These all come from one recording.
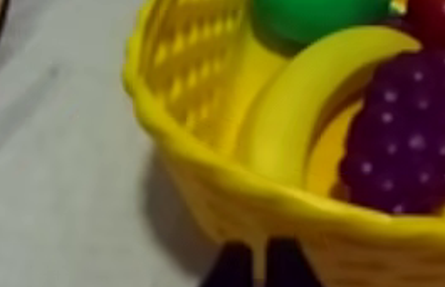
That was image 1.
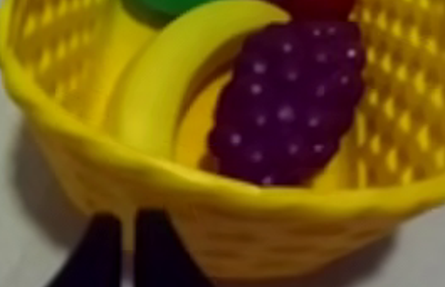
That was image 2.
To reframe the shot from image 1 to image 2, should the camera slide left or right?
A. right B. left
A
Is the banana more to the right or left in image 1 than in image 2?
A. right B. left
A
